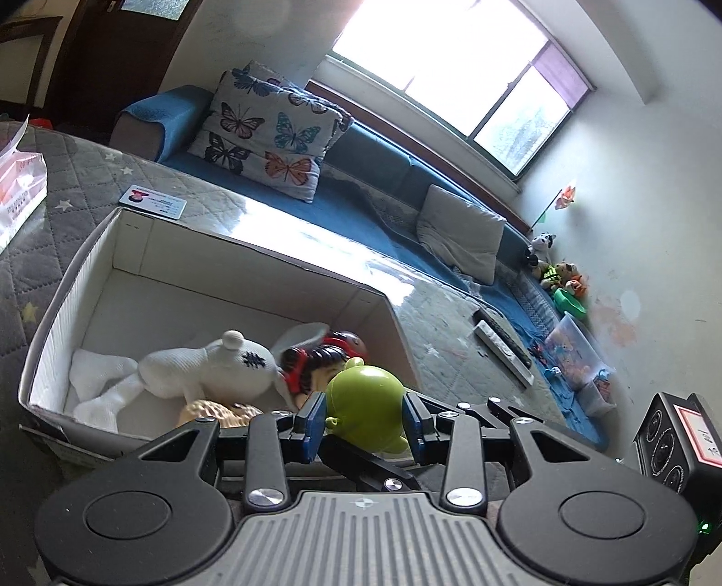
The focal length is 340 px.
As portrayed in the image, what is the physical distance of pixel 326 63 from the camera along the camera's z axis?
6.414 ft

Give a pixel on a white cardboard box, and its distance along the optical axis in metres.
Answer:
[133,252], 0.247 metres

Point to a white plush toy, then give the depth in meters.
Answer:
(211,367), 0.208 meters

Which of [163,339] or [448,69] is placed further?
[448,69]

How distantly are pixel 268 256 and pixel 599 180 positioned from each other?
2733 mm

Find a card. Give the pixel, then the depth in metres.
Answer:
[152, 202], 0.360 metres

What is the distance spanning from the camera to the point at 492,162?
8.755 ft

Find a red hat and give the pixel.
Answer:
[353, 344]

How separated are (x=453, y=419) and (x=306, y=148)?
1.53m

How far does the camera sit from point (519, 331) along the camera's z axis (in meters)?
1.72

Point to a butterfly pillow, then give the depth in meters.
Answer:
[271, 133], 1.340 meters

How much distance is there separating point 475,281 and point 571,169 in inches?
59.45

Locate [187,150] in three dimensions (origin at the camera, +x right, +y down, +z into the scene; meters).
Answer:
(-0.728, -0.613, 1.209)

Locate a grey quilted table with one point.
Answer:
(65,189)

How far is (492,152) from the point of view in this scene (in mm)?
2684

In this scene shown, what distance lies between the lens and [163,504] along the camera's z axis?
0.05m

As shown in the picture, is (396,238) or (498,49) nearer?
(396,238)

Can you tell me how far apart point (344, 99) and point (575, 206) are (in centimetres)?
186.7

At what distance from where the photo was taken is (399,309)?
0.50 metres

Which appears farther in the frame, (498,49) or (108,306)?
(498,49)

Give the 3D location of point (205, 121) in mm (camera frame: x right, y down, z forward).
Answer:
(-682, -765, 1251)

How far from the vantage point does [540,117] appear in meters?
2.49

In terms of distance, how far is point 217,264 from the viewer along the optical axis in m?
0.28
